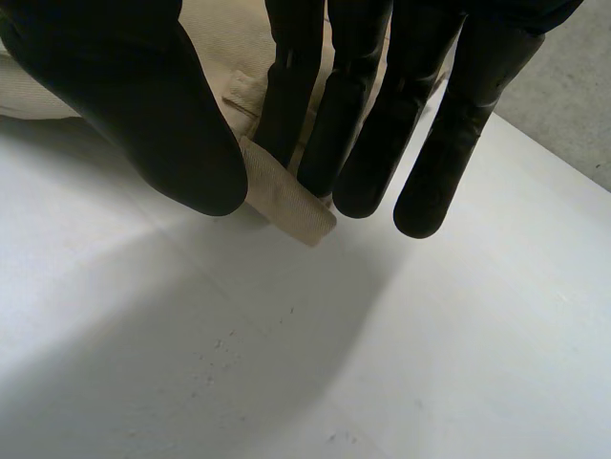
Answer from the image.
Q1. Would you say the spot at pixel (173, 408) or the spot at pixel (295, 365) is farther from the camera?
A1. The spot at pixel (295, 365)

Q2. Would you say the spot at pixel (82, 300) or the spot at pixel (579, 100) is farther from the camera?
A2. The spot at pixel (579, 100)

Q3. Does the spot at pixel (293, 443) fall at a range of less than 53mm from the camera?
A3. No

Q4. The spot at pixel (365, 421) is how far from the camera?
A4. 134mm

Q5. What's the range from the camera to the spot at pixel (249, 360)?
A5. 131mm

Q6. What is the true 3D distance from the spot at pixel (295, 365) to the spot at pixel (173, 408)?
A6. 44mm

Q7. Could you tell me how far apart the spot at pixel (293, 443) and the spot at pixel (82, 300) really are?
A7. 83mm

